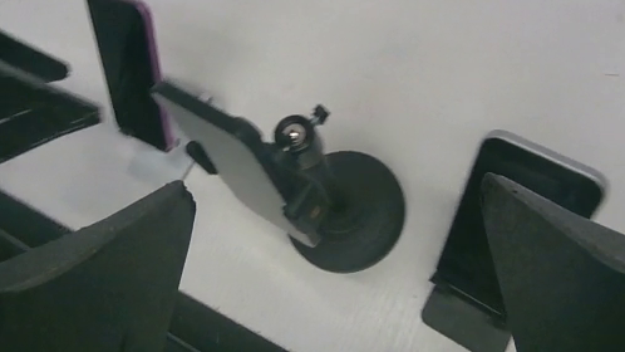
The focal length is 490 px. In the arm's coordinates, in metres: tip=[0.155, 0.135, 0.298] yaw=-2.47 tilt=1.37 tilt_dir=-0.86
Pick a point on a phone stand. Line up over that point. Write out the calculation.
Phone stand: pixel (309, 205)
Spot straight below the gripper: (404, 311)
Gap right in the image ≈ -0.036 m
Gap up in the image ≈ 0.033 m
Image right, in the arm's axes = (cos(yaw), sin(yaw)) = (cos(-2.47), sin(-2.47)) = (-0.783, -0.622)
Image up, in the arm's axes = (-sin(yaw), cos(yaw)) = (0.622, -0.783)
Move = gap right × image right + gap up × image up = -0.036 × (-0.783, -0.622) + 0.033 × (0.622, -0.783) = (0.049, -0.003) m
Goal = tip + move = (0.155, 0.135) + (0.049, -0.003) = (0.204, 0.132) m
Distance to move = √(0.049² + (-0.003)²) = 0.049 m
Already lined up (within 0.02 m)? 0.049 ≥ 0.02, so no
